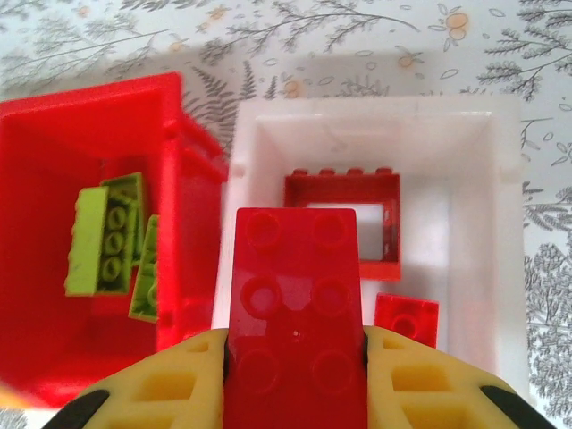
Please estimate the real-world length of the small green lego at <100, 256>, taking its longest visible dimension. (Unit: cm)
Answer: 6.3 centimetres.
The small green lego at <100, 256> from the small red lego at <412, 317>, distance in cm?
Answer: 18.2 centimetres.
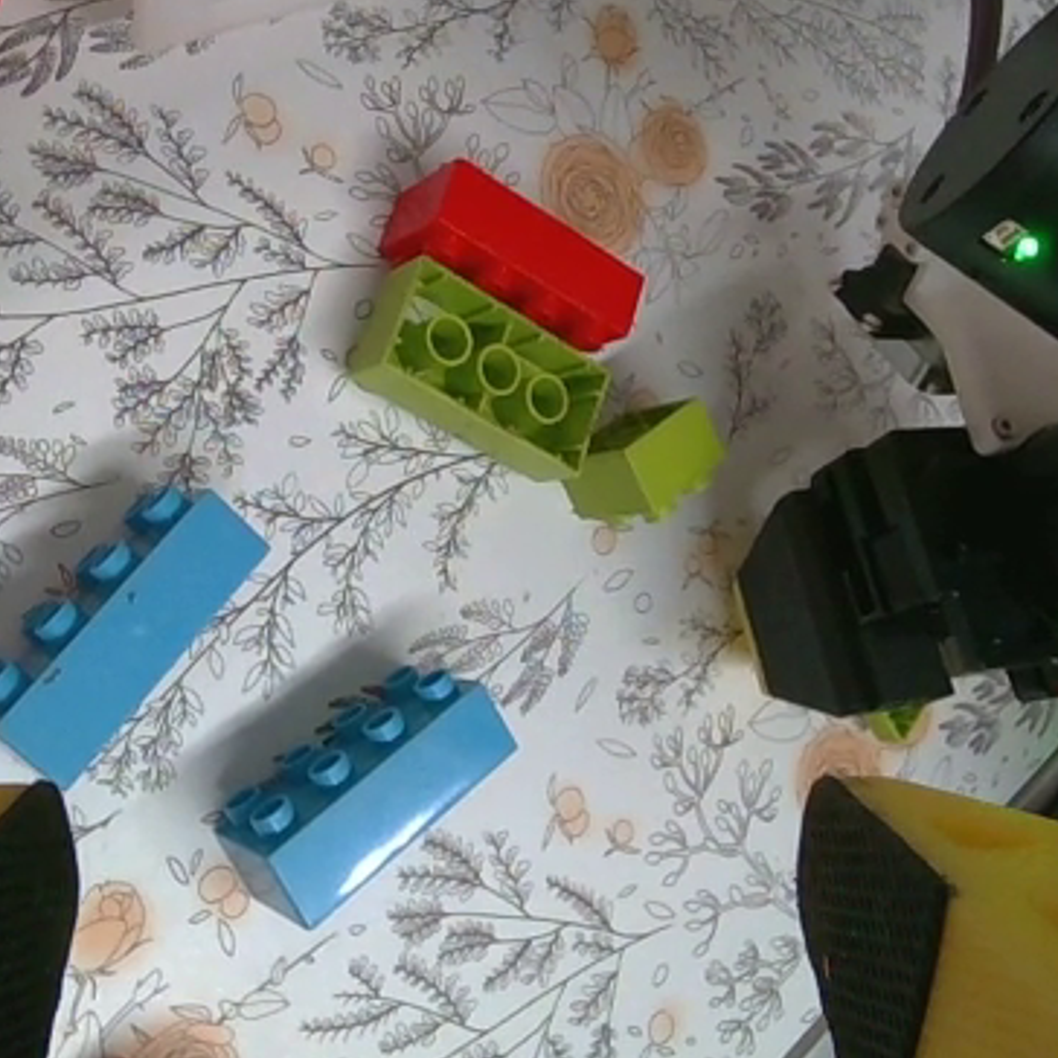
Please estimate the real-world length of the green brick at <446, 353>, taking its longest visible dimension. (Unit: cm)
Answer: 6.5 centimetres.
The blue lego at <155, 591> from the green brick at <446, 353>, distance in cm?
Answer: 10.0 centimetres.
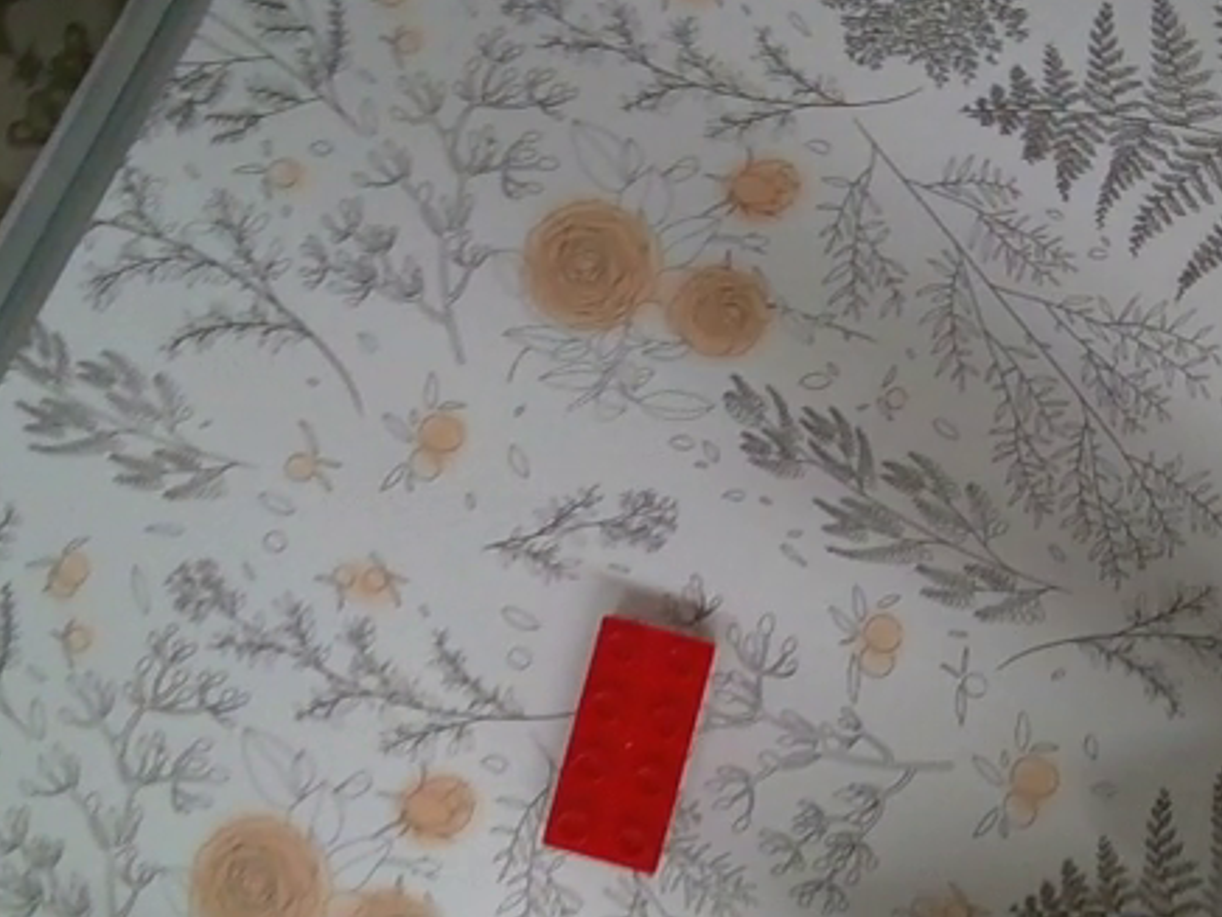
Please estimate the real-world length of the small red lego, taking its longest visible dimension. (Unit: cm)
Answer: 6.3 centimetres.
